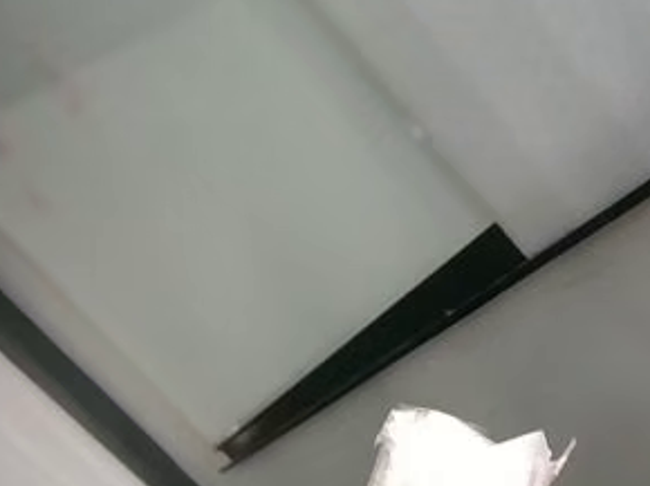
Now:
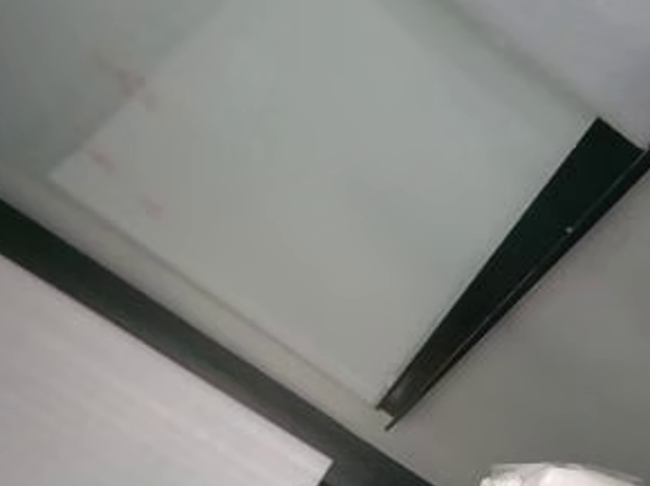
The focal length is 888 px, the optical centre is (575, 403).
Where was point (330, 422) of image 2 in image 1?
[163, 455]
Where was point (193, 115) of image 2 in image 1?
[116, 131]
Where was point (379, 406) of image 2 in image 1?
[220, 447]
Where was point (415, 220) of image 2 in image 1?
[308, 275]
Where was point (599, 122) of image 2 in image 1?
[495, 226]
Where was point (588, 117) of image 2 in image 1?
[486, 220]
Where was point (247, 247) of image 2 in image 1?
[129, 264]
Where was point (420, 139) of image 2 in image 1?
[332, 205]
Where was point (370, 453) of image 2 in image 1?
out of view
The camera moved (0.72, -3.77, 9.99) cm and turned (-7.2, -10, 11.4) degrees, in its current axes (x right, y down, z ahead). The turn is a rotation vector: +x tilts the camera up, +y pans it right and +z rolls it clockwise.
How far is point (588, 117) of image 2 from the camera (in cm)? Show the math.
Same point in image 1: (486, 220)
Lens distortion: small
Corrected for the turn = (486, 220) rotated by (7.2, 10, -11.4) degrees = (593, 108)
Shift in y = 108 - 117 = -9 px, too small to triangulate
Depth by eye: about 72.0 cm
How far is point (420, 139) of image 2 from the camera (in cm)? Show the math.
Same point in image 1: (332, 205)
Lens distortion: small
Corrected for the turn = (332, 205) rotated by (7.2, 10, -11.4) degrees = (442, 131)
Shift in x = 442 - 420 = 22 px
Pixels from centre = 442 - 575 = -133 px
Depth = (focal length * move right - pixels from centre * move ahead) / shift = (888 * 0.72 - (-133) * 9.99) / 22 = (639.36 - (-1328.67)) / 22 = 1968.03 / 22 = 89.5 cm
